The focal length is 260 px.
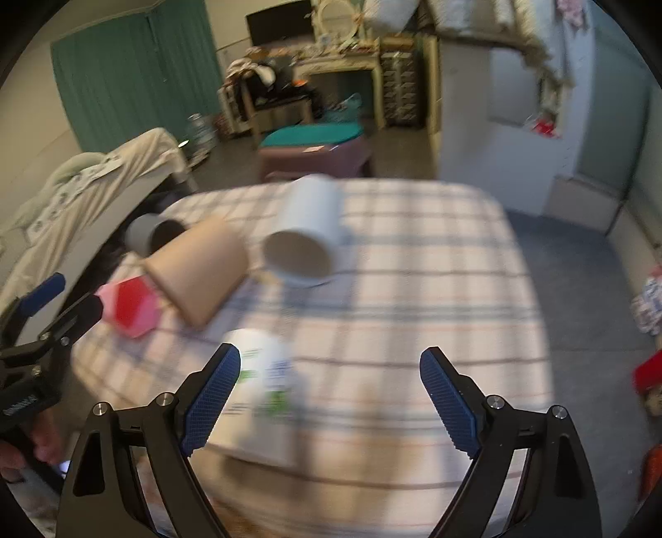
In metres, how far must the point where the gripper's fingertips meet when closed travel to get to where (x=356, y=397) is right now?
0.07

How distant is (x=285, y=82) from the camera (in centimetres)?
136.4

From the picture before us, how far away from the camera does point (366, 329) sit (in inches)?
8.16

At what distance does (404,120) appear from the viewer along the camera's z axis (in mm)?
1826

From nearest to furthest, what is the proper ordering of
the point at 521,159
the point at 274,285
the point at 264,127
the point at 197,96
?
the point at 274,285 < the point at 521,159 < the point at 264,127 < the point at 197,96

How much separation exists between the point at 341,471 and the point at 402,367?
0.295 ft

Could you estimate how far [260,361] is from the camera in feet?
0.48

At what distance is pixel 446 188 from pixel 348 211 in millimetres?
150

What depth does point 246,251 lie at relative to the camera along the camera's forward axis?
23.5cm

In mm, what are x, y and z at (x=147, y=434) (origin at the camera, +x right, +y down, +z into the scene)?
(-53, 46, 49)

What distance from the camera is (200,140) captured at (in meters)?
2.26

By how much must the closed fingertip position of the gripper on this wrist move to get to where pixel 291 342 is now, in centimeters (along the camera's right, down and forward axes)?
(-3.5, 1.8, 8.1)

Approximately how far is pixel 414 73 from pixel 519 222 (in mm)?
1473

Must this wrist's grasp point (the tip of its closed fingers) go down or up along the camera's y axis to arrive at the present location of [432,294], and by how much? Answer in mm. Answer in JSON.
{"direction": "up", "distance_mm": 21}

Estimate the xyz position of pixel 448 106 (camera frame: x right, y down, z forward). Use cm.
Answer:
(47.9, -70.1, 78.7)

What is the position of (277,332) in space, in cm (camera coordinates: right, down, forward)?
(-4.7, 4.9, 21.8)

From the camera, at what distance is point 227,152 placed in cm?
217.3

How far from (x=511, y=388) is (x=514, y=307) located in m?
0.08

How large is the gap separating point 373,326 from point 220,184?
5.974 ft

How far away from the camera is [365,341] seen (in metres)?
0.20

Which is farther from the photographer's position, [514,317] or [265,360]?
[514,317]

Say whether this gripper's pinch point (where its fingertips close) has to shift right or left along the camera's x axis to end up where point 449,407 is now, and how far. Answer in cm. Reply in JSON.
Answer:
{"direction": "right", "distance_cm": 4.2}

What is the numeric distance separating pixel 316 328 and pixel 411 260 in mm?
116

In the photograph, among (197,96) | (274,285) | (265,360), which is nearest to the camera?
(265,360)

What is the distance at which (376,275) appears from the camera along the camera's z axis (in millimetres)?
243

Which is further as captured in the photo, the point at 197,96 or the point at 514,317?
the point at 197,96

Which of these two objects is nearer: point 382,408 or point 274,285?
point 382,408
